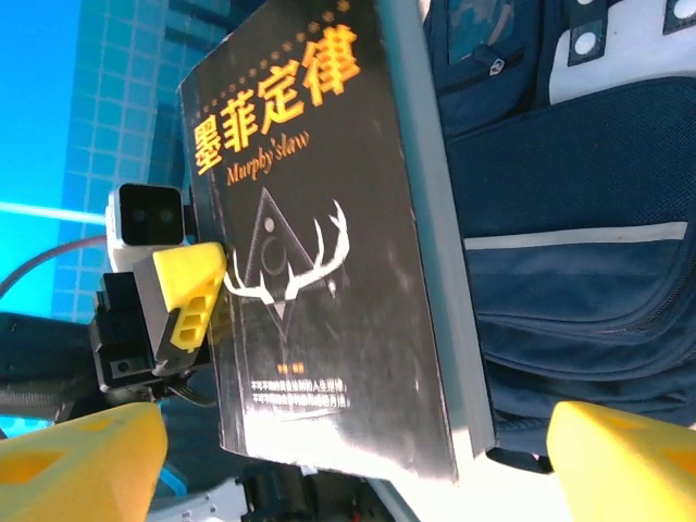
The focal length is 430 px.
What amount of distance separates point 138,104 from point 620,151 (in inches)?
25.10

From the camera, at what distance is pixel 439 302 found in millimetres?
142

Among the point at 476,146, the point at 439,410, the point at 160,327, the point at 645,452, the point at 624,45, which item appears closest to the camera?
the point at 645,452

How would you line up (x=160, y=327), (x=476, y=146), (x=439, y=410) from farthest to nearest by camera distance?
(x=476, y=146) → (x=160, y=327) → (x=439, y=410)

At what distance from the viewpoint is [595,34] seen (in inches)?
11.09

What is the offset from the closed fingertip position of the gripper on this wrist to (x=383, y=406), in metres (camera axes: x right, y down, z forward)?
(0.011, 0.016, 0.060)

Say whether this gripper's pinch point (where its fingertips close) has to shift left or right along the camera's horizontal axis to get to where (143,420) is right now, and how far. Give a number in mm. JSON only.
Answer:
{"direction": "left", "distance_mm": 43}

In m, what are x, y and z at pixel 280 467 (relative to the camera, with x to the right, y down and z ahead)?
(-0.085, 0.246, 0.516)

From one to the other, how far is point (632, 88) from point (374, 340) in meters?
0.238

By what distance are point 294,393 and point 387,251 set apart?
3.15 inches

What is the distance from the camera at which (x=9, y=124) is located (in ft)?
1.883

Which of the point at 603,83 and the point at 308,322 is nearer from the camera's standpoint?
the point at 308,322

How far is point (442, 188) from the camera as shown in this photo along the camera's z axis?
15.1 centimetres

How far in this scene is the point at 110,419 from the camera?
0.268 ft

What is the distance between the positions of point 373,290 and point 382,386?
0.035 m

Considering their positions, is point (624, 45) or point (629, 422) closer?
point (629, 422)

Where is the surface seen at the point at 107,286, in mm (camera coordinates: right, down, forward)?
(-144, 13, 250)

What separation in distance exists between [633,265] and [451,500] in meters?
0.301

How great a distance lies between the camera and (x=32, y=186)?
1.969ft

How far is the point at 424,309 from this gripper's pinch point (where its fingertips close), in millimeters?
56

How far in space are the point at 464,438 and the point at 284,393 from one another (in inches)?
3.30

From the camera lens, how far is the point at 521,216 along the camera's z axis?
1.005ft

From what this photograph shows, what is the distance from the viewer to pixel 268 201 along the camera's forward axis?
19.2cm

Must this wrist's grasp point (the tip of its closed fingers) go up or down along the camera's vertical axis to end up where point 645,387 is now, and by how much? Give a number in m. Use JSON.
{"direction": "down", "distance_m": 0.034}

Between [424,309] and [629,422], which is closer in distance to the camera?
[629,422]

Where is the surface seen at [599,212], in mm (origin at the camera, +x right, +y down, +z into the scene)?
(153, -32, 258)

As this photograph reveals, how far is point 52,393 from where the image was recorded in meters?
0.282
